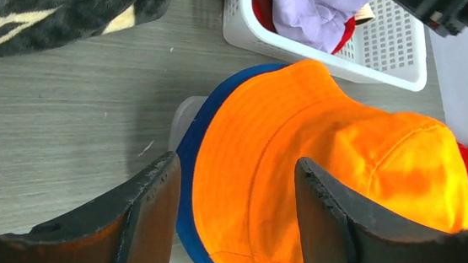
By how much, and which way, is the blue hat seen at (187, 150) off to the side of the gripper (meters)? 0.041 m to the left
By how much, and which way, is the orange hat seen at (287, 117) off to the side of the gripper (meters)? 0.037 m to the right
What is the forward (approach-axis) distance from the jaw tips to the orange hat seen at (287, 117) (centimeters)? 9.5 cm
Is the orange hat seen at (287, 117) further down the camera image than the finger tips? no
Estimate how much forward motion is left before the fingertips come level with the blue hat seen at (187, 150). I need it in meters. 0.090 m
